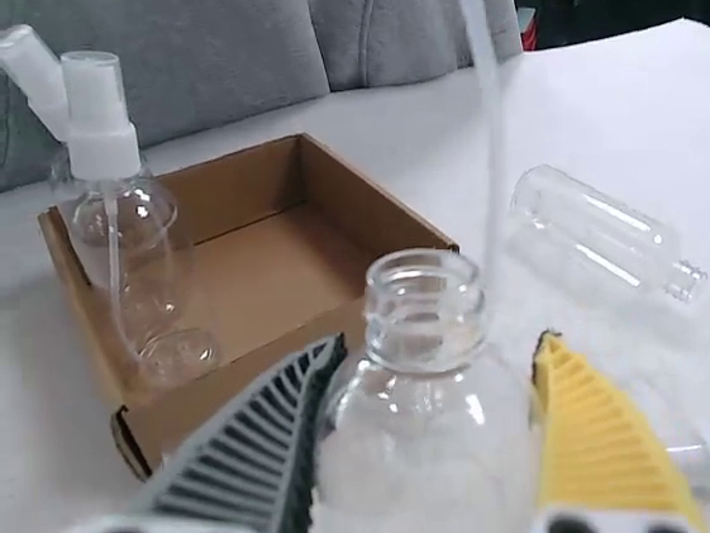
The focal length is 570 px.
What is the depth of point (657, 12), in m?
1.693
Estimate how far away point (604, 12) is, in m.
1.859
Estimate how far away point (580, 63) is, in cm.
58.0
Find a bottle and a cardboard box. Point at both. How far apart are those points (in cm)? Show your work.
Bottle: at (589, 236), depth: about 35.4 cm
Cardboard box: at (287, 225), depth: about 36.6 cm
Gap across the image: about 18.9 cm
Depth gap = 36.6 - 35.4 = 1.2 cm
Distance = sqrt(gap across the image^2 + depth gap^2) = sqrt(18.9^2 + 1.2^2) = 18.9 cm
